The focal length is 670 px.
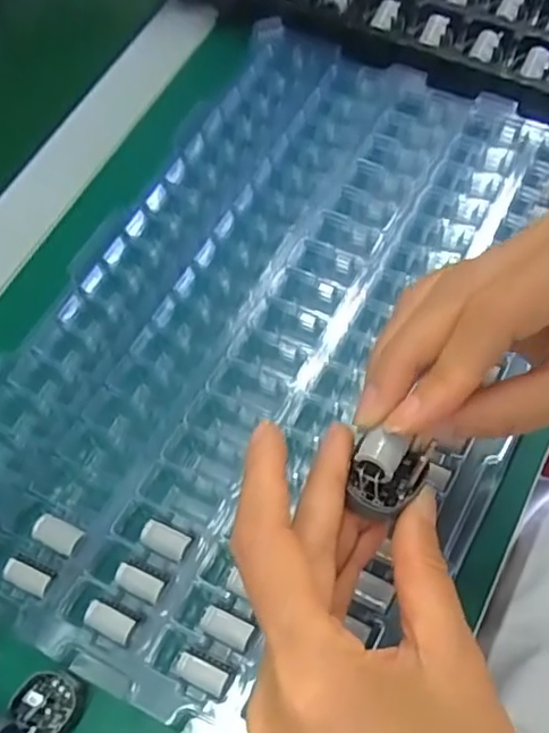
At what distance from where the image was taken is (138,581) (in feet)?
0.890

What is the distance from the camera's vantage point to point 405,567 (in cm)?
19.2

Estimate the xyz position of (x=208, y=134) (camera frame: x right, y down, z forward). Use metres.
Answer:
(-0.035, -0.124, 0.406)

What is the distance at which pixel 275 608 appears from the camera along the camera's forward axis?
6.20 inches

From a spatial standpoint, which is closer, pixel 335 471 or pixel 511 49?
pixel 335 471

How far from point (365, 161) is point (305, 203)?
42 mm

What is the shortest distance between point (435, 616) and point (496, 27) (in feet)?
1.245

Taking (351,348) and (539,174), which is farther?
(539,174)

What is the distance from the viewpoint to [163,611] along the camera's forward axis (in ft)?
0.865

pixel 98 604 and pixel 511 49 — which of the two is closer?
pixel 98 604

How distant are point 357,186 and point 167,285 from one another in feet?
0.384

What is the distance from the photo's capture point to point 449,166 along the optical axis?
0.384 m

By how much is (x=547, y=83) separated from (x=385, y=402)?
0.980 ft

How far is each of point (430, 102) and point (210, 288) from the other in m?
0.170

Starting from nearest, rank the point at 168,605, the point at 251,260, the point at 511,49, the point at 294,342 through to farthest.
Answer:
the point at 168,605 → the point at 294,342 → the point at 251,260 → the point at 511,49

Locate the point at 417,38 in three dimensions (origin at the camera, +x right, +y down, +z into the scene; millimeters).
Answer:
(86, -188, 436)

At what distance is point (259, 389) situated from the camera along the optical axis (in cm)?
32.8

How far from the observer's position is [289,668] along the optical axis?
0.493 ft

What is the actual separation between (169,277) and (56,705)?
0.693 ft

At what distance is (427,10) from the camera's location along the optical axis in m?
0.446

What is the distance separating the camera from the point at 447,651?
172 mm

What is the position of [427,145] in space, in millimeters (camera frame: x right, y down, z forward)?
(86, -119, 401)

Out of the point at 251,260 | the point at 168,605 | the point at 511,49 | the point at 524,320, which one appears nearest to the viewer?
the point at 524,320
